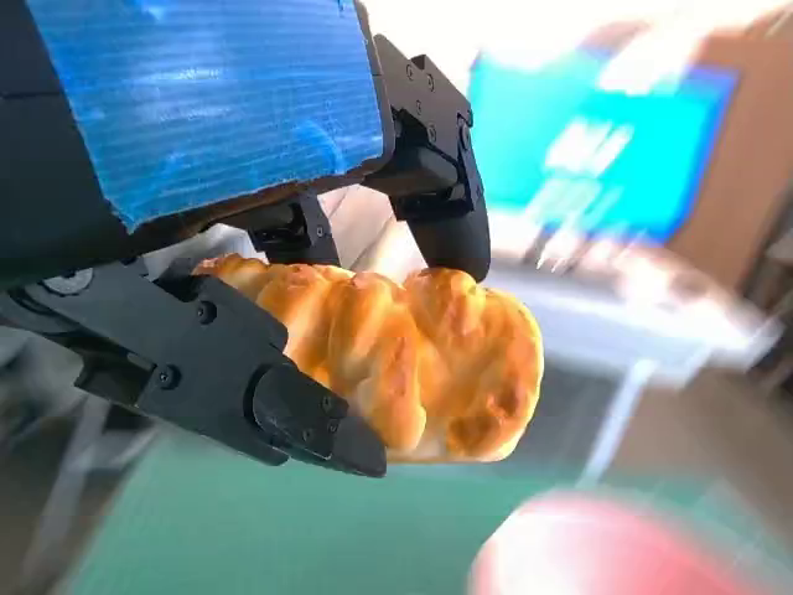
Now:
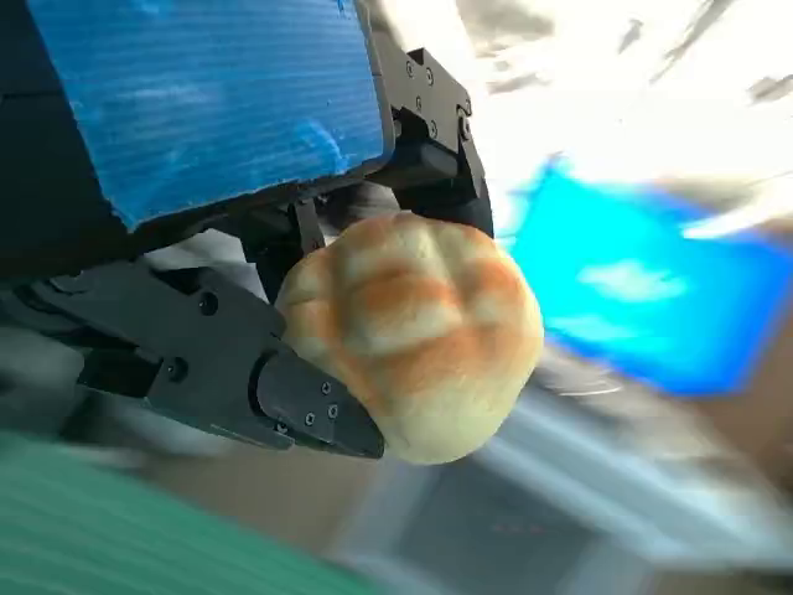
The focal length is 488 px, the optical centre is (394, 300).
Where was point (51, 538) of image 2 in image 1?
[205, 504]
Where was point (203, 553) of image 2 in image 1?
[314, 482]
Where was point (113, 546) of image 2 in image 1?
[250, 496]
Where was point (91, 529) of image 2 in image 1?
[228, 490]
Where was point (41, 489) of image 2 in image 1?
[175, 474]
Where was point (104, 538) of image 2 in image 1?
[241, 493]
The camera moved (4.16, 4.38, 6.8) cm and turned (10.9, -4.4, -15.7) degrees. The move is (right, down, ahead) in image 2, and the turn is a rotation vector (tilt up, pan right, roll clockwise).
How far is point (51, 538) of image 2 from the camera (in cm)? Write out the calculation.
Match in image 1: (205, 504)
Lens distortion: small
Without the rotation = (205, 504) rotated by (-10.9, 4.4, 15.7) degrees = (168, 553)
Parallax in x = 168 - 51 = 117 px
Pixels from centre = 168 - 394 = -226 px
Depth = (focal length · move right - pixels from centre · move ahead) / parallax = (488 · 4.16 - (-226) · 6.8) / 117 = (2030.08 - (-1536.8)) / 117 = 3566.88 / 117 = 30.5 cm
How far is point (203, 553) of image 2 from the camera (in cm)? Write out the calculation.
Match in image 1: (314, 482)
Lens distortion: small
Without the rotation = (314, 482) rotated by (-10.9, 4.4, 15.7) degrees = (283, 566)
Parallax in x = 283 - 203 = 80 px
Pixels from centre = 283 - 394 = -111 px
Depth = (focal length · move right - pixels from centre · move ahead) / parallax = (488 · 4.16 - (-111) · 6.8) / 80 = (2030.08 - (-754.8)) / 80 = 2784.88 / 80 = 34.8 cm
